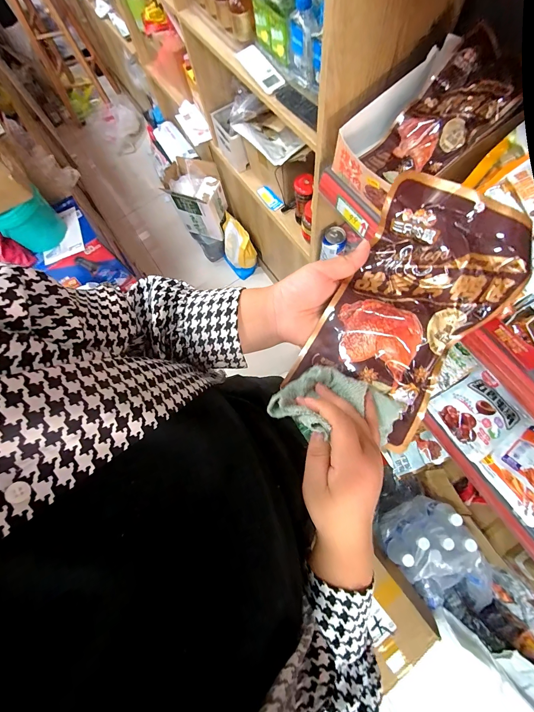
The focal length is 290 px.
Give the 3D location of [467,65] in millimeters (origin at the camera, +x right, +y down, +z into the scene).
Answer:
(312, -451, 457)

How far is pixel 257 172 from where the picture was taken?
1009 millimetres

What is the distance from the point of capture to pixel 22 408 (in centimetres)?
15.2

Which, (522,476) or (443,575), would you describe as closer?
(522,476)

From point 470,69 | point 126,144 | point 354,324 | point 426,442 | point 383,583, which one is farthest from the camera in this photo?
point 126,144

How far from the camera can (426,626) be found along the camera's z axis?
2.378ft

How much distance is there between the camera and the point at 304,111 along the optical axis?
58.4 cm

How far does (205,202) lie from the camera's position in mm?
1278

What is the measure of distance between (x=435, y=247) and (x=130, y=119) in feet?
8.059

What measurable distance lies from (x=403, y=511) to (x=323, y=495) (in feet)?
2.854

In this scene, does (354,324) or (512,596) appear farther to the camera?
(512,596)

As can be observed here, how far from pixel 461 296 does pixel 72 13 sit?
2814 millimetres

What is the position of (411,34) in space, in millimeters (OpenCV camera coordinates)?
(231, -511, 469)

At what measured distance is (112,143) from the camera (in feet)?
6.513

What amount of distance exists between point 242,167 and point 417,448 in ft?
3.683

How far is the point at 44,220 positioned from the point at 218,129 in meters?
0.636

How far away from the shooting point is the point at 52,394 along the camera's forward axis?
0.543 ft

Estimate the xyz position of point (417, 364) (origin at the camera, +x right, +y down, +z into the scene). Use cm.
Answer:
(15.7, 0.9, 30.4)

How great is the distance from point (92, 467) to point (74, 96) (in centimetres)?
282.5

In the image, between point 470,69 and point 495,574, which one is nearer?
point 470,69

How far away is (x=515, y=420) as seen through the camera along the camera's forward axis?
71.8 centimetres

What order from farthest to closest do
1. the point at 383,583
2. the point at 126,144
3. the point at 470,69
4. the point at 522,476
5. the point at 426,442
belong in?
the point at 126,144
the point at 426,442
the point at 383,583
the point at 522,476
the point at 470,69

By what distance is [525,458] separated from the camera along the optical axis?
0.682m
